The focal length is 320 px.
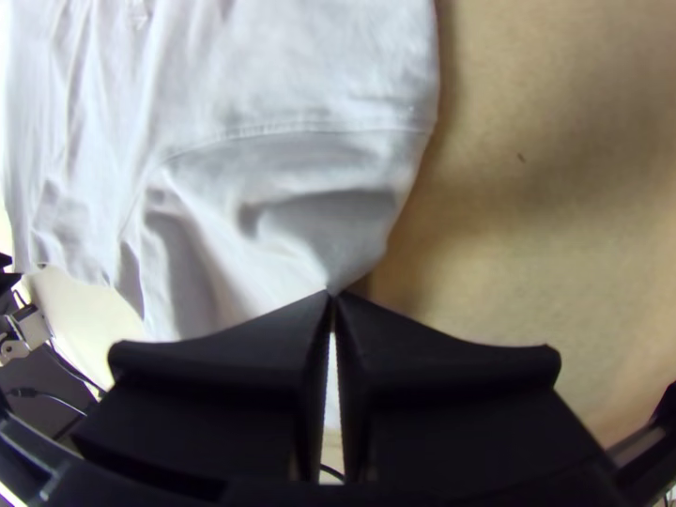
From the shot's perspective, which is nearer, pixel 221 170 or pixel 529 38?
pixel 529 38

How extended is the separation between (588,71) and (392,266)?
0.112 metres

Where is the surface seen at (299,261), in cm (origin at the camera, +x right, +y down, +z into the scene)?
(-1.5, 0.3, 12.8)

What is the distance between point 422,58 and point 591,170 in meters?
0.077

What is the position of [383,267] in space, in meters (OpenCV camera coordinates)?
(0.019, 0.006, 0.135)

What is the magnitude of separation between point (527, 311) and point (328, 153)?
0.107 meters

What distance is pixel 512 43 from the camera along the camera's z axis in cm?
8.3

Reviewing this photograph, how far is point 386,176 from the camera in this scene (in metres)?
0.109

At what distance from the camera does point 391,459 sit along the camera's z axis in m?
0.033

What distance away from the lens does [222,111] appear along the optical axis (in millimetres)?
121

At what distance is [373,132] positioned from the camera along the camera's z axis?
4.14 inches

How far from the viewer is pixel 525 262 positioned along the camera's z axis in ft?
0.375

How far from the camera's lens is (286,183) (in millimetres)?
119

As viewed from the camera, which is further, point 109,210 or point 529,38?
point 109,210

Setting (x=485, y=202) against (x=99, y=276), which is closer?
(x=485, y=202)

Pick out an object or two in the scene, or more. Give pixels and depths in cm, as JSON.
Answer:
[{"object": "sleeve", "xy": [297, 220], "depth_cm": 12.2}]

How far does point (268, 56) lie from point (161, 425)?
4.86 inches

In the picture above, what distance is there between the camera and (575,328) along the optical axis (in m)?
0.118
